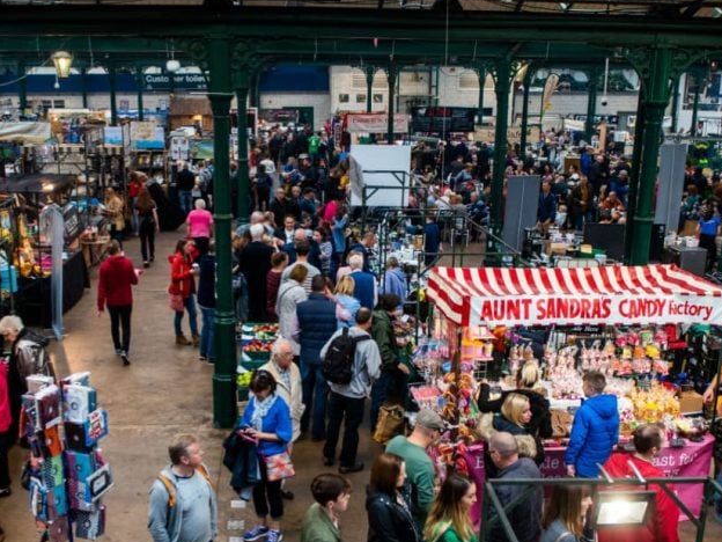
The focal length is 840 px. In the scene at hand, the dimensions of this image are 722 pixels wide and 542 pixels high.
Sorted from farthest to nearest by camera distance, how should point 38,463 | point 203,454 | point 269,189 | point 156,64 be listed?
point 156,64 → point 269,189 → point 203,454 → point 38,463

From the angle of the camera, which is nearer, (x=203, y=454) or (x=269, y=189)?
(x=203, y=454)

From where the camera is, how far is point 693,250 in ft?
51.3

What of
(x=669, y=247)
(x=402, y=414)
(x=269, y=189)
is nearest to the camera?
(x=402, y=414)

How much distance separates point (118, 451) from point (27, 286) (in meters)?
5.23

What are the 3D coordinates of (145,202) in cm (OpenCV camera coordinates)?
(-462, -147, 1779)

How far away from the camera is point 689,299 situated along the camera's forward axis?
26.0 feet

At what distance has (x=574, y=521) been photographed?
4.84 meters

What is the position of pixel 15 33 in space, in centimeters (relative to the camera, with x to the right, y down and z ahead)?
(-360, -248, 868)

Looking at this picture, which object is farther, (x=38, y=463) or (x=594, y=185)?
(x=594, y=185)

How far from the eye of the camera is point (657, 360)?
8.59 metres

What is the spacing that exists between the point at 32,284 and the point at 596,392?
9.41 m

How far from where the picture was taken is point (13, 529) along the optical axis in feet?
23.8

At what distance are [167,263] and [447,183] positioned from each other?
9.91 m

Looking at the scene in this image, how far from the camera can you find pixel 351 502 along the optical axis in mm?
7956

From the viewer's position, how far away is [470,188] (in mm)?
21889

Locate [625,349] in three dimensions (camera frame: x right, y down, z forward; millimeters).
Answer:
(2660, 793, 8597)

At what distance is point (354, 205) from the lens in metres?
14.6

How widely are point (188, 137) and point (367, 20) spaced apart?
19.4 metres

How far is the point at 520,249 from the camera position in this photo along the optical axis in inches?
558

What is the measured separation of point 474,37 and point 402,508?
5.94 m

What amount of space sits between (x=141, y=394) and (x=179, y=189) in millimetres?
12196

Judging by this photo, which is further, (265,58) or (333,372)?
(265,58)
